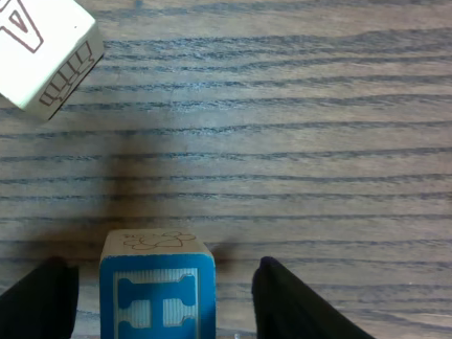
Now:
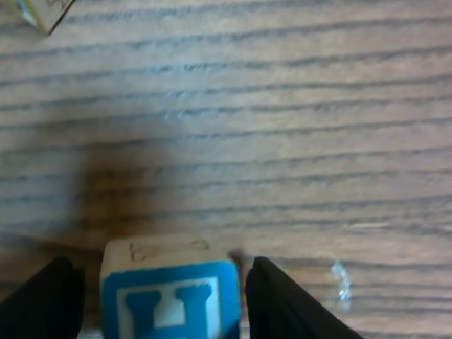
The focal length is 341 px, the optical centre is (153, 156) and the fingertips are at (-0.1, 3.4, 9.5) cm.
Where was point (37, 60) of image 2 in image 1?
[36, 140]
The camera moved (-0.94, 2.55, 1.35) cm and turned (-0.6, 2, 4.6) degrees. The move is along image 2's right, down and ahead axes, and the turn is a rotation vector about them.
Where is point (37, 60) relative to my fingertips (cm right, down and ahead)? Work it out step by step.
Same point in image 1: (36, 140)
Lens distortion: small
Without the rotation = (36, 140) rotated by (0.6, -2, -4.6) degrees = (21, 146)
Disparity in y = 146 − 60 = 86 px
Pixels from centre = 146 − 156 = -10 px
Depth = (focal length × move down − pixels from centre × move ahead) / disparity = (341 × 2.55 − (-10) × 1.35) / 86 = (869.55 − (-13.5)) / 86 = 883.05 / 86 = 10.3 cm
Right of the camera = (x − centre x) × depth / focal length = (37 − 153) × 10.3 / 341 = -3.5 cm
Down from the camera = (y − centre y) × depth / focal length = (60 − 156) × 10.3 / 341 = -2.9 cm
Offset = (right, down, depth) − fingertips = (-3.5, -2.9, 10.3) − (-0.1, 3.4, 9.5) = (-3.4, -6.3, 0.8) cm
Between the fingers? no
